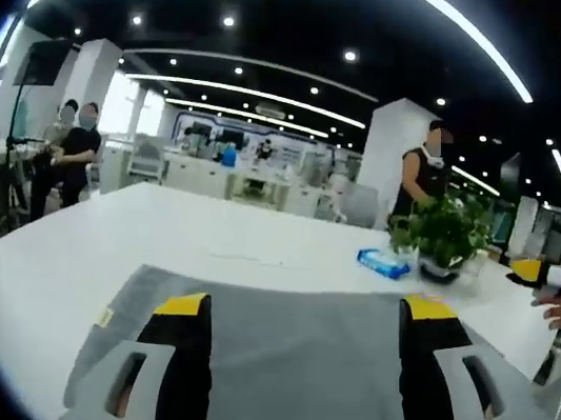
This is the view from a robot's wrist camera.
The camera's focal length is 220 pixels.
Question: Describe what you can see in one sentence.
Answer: My two yellow-tipped gripper fingers are over a grey cloth on a white table, with a leafy plant and a blue and white packet further back and people standing in a large office.

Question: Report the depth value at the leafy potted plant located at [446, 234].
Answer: 54.9 centimetres.

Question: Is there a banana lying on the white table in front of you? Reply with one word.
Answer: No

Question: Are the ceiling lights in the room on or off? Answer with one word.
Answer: On

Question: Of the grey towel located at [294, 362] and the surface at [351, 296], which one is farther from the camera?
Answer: The surface at [351, 296].

